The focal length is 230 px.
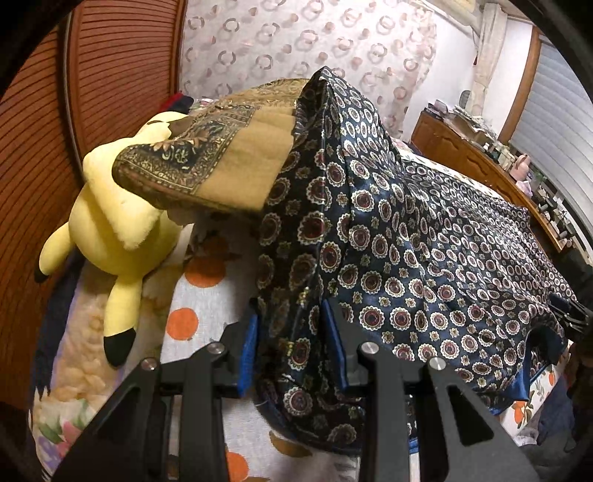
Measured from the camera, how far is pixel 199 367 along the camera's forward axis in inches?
2.48

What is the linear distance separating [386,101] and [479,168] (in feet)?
3.524

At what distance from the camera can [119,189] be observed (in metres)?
0.244

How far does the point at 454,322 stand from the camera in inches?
5.29

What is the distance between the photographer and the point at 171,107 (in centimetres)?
79.7

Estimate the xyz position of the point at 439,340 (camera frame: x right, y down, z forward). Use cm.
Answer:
(9.8, 6.4, 12.2)

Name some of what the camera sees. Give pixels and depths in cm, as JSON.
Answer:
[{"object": "navy medallion-print garment", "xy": [426, 259], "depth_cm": 17.7}]

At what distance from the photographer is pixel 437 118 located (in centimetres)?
161.0

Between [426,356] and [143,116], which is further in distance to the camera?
[143,116]

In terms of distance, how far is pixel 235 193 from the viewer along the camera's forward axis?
0.366ft

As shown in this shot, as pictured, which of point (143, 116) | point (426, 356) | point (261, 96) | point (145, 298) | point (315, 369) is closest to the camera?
point (315, 369)

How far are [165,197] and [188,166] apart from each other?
2.1 centimetres

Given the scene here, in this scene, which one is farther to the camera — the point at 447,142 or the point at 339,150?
the point at 447,142

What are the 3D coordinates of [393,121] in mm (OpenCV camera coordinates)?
(986, -1236, 1861)

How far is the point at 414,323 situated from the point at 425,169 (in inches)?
11.02

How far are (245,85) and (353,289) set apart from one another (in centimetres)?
208.3

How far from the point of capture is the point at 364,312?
0.123m

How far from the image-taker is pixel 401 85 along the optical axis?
1.567 meters
